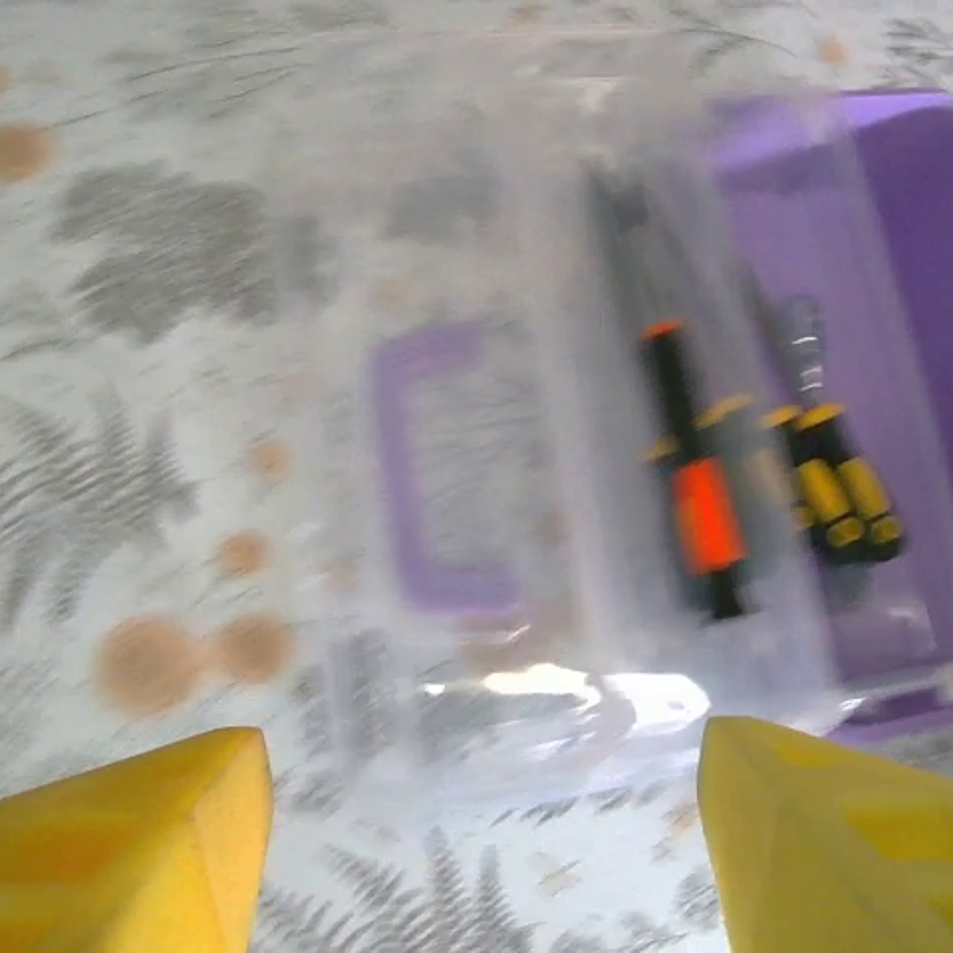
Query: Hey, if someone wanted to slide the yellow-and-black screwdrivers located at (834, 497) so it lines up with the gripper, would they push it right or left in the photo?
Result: Left
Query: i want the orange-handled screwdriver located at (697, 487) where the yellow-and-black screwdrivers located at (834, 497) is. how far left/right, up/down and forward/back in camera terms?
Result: 2.2 inches to the right, 0.2 inches down, 1.0 inches forward
